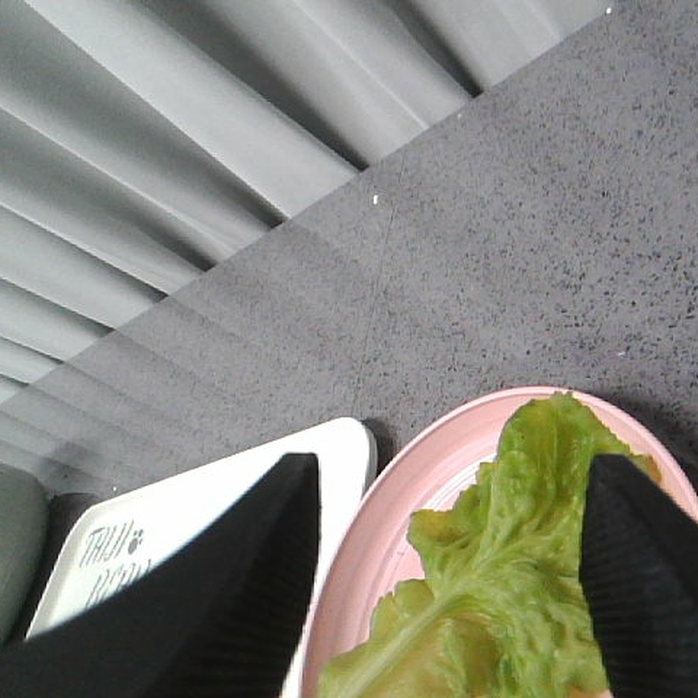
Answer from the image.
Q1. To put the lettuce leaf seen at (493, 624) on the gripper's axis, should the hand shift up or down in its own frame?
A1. down

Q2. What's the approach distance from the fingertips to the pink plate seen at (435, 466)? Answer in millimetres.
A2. 192 mm

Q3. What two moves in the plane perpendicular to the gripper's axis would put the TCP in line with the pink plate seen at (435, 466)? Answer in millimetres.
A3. 8 mm left, 112 mm down

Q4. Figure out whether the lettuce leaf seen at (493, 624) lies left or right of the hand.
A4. right

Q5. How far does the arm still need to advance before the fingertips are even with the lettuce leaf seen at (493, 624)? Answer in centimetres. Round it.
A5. 11 cm

